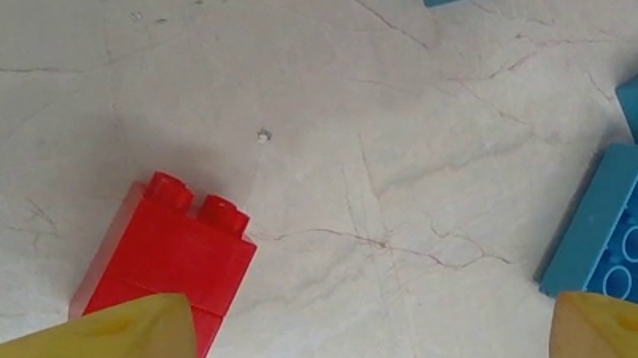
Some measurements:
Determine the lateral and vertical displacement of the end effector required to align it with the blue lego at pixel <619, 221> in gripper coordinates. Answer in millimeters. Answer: right 93 millimeters, down 71 millimeters
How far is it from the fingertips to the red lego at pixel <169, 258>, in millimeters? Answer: 74 millimeters
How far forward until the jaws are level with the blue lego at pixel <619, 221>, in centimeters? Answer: 11.6 centimeters
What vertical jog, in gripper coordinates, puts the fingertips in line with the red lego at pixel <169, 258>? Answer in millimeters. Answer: down 29 millimeters
